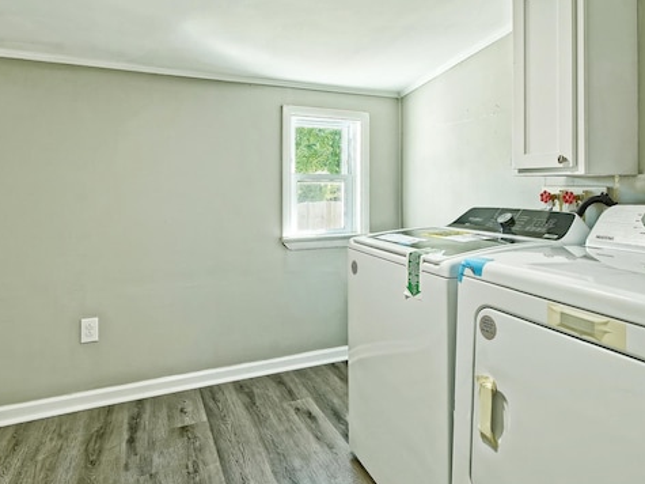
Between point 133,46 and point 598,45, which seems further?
point 133,46

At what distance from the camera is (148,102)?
8.02ft

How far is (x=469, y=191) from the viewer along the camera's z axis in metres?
2.36

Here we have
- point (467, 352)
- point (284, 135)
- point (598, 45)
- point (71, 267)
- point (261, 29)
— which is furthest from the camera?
point (284, 135)

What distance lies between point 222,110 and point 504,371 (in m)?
2.29

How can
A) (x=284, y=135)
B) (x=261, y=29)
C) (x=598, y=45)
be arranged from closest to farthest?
(x=598, y=45), (x=261, y=29), (x=284, y=135)

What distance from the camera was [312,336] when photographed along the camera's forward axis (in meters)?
2.94

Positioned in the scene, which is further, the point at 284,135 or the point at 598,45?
the point at 284,135

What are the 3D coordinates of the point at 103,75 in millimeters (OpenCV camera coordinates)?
(-1267, -965, 2349)

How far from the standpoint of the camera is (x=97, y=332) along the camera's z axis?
240cm

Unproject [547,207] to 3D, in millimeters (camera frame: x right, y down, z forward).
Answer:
(1023, -157, 1809)

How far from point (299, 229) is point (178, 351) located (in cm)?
114

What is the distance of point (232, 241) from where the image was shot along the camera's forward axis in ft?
8.81

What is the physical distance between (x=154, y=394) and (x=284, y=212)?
1425 mm

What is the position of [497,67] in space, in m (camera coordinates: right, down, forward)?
(0.91, -0.90, 2.07)

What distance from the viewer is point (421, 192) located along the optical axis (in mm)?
2870

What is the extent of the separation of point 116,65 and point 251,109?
81cm

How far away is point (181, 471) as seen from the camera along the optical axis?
1.82 meters

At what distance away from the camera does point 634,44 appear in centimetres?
144

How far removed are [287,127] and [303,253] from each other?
88cm

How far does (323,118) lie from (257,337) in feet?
5.33

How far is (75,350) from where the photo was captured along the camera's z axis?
236 centimetres

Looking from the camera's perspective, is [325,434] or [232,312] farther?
[232,312]
